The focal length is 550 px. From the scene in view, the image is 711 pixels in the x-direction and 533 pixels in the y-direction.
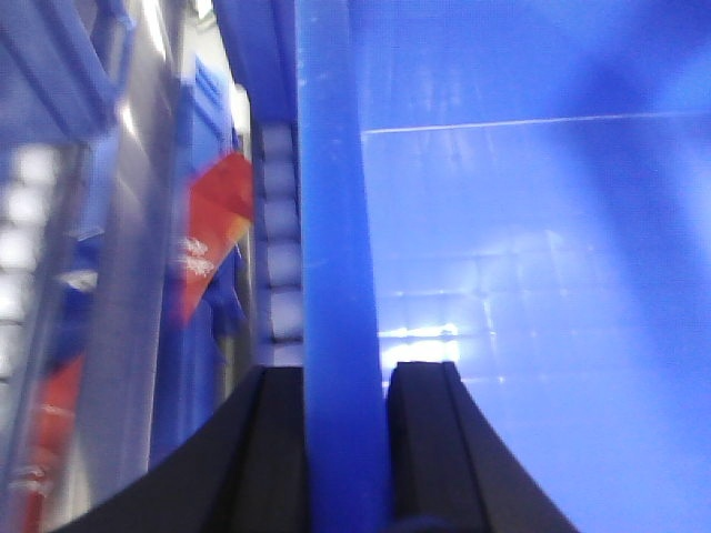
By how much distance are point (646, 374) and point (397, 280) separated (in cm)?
12.9

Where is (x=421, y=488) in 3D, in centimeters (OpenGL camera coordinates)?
(1.1, -3.4, -7.5)

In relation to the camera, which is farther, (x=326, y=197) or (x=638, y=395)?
(x=638, y=395)

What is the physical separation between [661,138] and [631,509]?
209mm

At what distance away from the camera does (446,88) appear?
1.014 ft

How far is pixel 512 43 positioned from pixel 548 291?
12.9 cm

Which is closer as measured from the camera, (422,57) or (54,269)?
(422,57)

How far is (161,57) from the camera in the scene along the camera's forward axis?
0.453 m

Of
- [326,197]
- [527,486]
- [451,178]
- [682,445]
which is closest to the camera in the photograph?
[527,486]

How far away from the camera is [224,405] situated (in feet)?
0.311

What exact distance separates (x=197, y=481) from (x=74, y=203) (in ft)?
1.188

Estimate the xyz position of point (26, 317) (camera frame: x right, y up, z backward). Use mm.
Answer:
(-199, -47, -348)

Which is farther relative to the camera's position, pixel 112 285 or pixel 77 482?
pixel 112 285

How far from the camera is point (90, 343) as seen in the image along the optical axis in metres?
0.297

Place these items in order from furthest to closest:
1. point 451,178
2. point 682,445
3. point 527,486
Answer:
point 451,178 > point 682,445 > point 527,486

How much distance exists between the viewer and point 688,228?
12.08 inches

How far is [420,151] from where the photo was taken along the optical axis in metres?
0.334

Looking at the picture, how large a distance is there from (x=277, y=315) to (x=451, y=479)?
246 millimetres

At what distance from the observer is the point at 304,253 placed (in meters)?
0.116

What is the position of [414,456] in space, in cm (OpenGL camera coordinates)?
(1.1, -3.2, -8.1)

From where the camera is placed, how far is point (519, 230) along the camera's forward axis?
304 mm

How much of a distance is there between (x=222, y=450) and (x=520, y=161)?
0.926 feet

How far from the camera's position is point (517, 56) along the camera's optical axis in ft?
0.945
